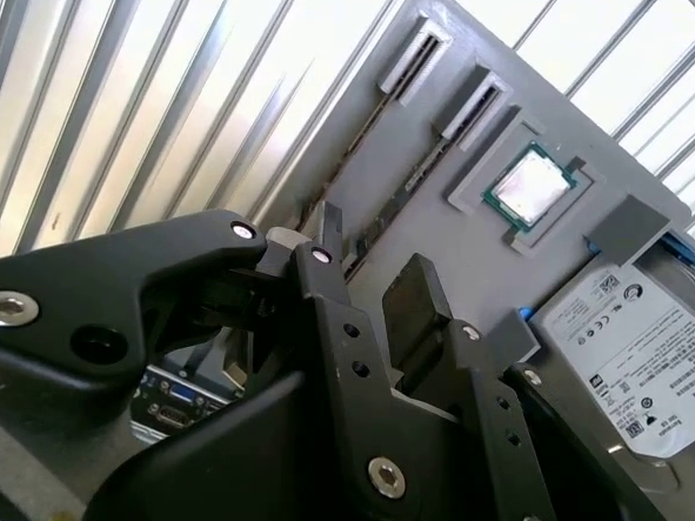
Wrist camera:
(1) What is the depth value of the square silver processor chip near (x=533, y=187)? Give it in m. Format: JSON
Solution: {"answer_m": 0.242}
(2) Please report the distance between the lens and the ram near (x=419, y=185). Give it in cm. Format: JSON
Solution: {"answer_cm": 23.2}
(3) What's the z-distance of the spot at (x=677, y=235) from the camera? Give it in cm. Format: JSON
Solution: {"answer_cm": 22.8}
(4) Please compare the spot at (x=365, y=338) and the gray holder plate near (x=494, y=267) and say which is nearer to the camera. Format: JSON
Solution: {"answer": "spot at (x=365, y=338)"}
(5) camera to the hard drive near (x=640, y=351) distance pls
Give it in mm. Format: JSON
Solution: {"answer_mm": 217}
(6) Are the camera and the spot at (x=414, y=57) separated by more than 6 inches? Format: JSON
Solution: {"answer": true}
